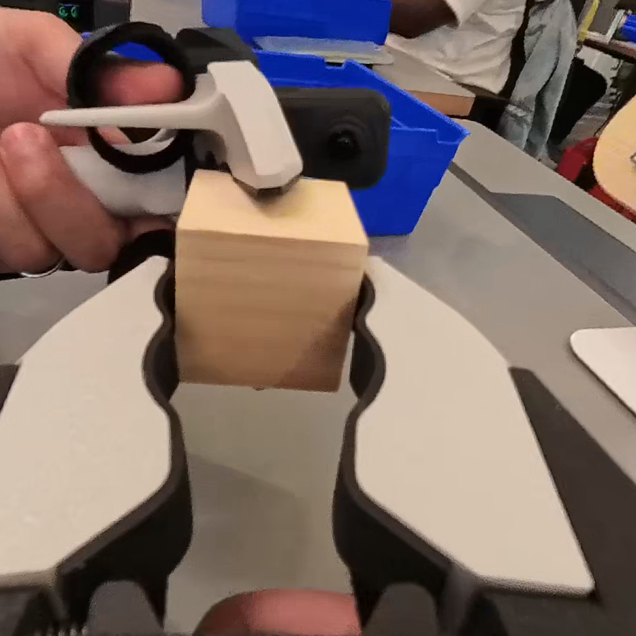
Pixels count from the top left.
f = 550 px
Estimate depth: the spot at [515, 97].
Answer:
1.33 metres
What's the distance to the spot at [511, 18] from the camera position?
Answer:
1.29 metres
How far back from the lens is the grey table seen at [499, 272]?
Answer:
0.50 metres
Give me the difference in range between the spot at [461, 99] and the spot at [617, 189], the first being farther.
Answer:
0.54 metres
Quick one: depth of the spot at [487, 467]?
Answer:
0.08 metres
From the viewpoint of this shot, is the spot at [152, 159] under 0.4 metres away? Return a boolean.
Answer:
true
What's the depth to the spot at [502, 391]?
Answer:
0.09 metres
What's the as-the-crow-flies distance from the grey table seen at [499, 272] to the spot at [461, 99]?
Answer:
0.53 metres
